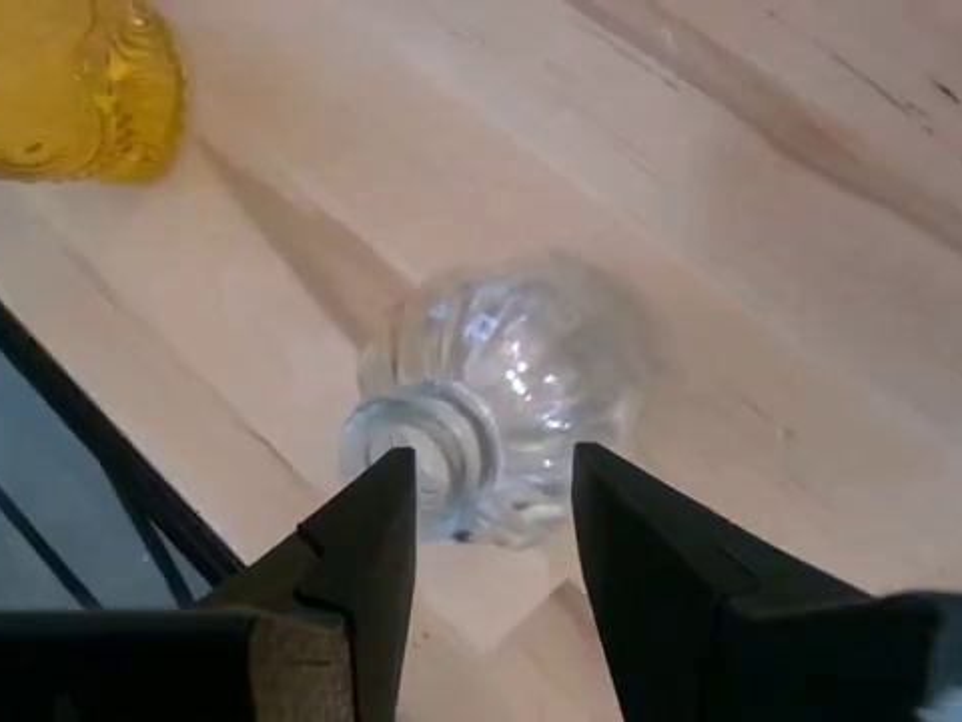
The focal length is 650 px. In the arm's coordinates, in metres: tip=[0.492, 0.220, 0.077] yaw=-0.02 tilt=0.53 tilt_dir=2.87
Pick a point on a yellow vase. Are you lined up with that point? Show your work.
Yellow vase: at (9, 89)
Going straight down, the gripper lands at: (557, 424)
Offset right in the image ~ -0.154 m
Offset up in the image ~ 0.075 m
Image right, in the arm's axes = (cos(yaw), sin(yaw)) = (cos(-0.02), sin(-0.02)) = (1.000, -0.020)
Image up, in the arm's axes = (-sin(yaw), cos(yaw)) = (0.020, 1.000)
Move = offset right * image right + offset up * image up = -0.154 * (1.000, -0.020) + 0.075 * (0.020, 1.000) = (-0.152, 0.078) m
New position = tip + move = (0.492, 0.220) + (-0.152, 0.078) = (0.340, 0.298) m
Length of the move = sqrt((-0.152)**2 + 0.078**2) = 0.171 m
Lined up (within 0.02 m)? 0.171 >= 0.02, so no
